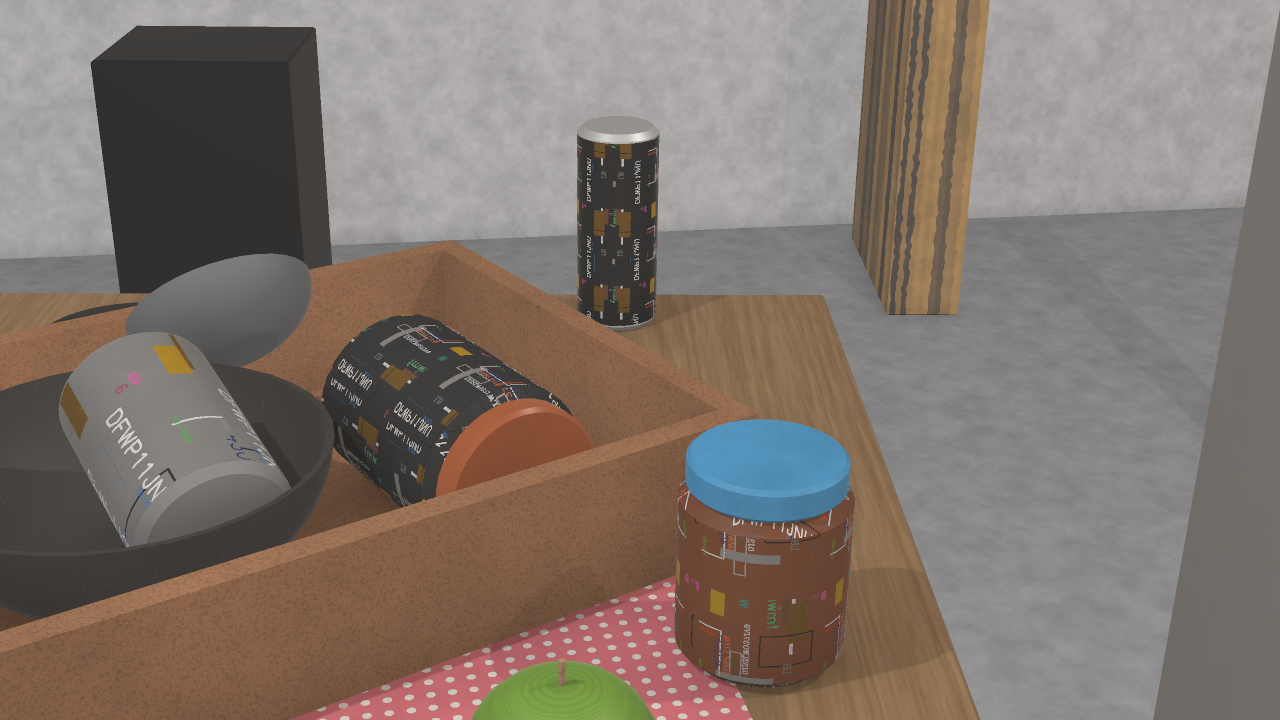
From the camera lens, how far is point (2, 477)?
0.771 metres

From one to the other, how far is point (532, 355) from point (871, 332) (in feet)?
8.489

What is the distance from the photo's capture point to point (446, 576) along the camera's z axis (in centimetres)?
67.5

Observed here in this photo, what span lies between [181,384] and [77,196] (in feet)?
10.663

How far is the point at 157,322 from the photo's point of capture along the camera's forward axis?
79.3 centimetres

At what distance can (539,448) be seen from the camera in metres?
0.736

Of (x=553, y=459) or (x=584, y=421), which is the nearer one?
(x=553, y=459)

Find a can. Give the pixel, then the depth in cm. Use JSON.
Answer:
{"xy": [164, 439], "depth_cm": 68.4}

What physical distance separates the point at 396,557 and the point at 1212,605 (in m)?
0.732

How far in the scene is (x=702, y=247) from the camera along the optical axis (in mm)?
3909

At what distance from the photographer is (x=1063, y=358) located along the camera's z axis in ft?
10.846

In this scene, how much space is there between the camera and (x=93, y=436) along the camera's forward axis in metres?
0.705

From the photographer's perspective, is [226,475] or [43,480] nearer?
[226,475]

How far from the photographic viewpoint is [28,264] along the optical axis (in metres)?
3.733

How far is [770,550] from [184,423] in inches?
10.39

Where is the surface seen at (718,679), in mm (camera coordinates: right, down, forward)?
(34, 139, 682)

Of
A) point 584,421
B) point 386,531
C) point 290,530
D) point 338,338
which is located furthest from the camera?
point 338,338

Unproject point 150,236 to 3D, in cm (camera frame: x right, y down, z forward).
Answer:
(-88.2, -22.2, 281.8)
